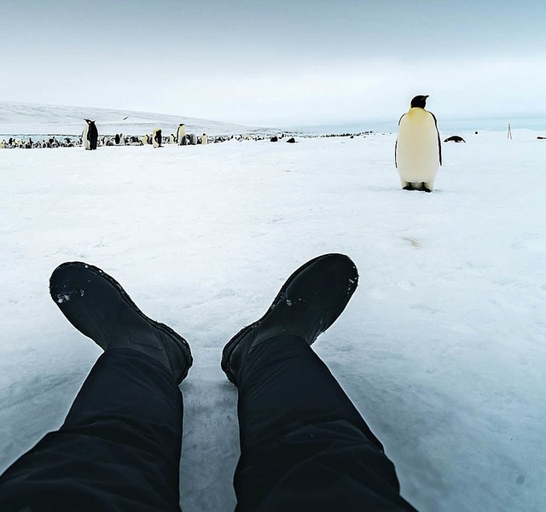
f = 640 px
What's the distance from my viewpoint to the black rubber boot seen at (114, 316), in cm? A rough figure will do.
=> 111
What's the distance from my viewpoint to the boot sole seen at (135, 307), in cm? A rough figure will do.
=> 115
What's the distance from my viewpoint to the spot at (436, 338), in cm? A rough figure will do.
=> 125
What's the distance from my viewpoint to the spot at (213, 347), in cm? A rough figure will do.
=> 123
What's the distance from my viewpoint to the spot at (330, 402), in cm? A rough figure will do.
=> 84
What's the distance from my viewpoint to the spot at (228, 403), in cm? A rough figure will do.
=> 105
